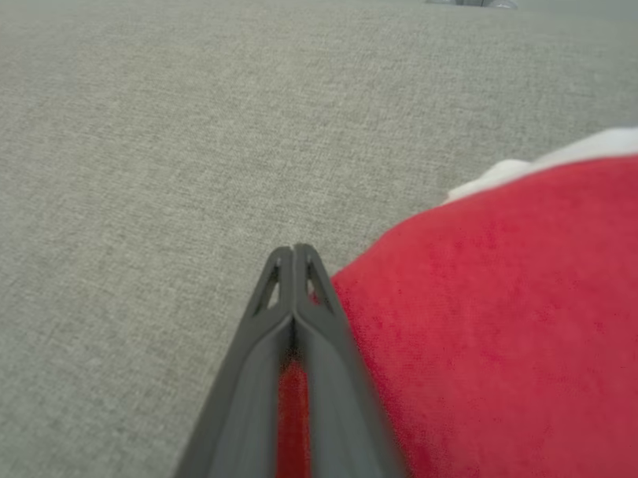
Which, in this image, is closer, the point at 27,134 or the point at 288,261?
the point at 288,261

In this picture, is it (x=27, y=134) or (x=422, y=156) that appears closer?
(x=422, y=156)

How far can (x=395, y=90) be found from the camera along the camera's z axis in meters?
0.162

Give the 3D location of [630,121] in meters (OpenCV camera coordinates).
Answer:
(0.109, -0.041, 0.143)

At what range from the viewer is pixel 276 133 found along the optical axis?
15.2 centimetres

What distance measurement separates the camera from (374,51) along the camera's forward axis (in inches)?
7.15

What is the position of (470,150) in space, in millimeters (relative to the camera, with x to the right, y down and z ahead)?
(52, -31, 139)

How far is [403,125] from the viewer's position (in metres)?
0.149

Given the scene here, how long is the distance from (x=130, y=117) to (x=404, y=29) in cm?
13.9

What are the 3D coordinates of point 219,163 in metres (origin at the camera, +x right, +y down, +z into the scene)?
(-0.037, -0.029, 0.145)

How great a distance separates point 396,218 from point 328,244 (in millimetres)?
23

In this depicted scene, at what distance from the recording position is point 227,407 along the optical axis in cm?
6.2

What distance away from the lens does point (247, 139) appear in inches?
5.99

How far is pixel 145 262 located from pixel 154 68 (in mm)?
120

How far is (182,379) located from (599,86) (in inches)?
7.13

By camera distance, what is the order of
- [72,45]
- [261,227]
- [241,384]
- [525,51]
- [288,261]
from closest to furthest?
[241,384], [288,261], [261,227], [525,51], [72,45]

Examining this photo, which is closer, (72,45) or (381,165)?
(381,165)

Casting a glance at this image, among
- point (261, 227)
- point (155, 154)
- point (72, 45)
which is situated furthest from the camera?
point (72, 45)

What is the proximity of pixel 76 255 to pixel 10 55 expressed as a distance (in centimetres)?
18.7

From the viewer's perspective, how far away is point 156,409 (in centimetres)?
9.9

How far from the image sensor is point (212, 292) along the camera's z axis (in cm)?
11.6

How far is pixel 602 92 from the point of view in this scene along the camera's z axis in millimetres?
154
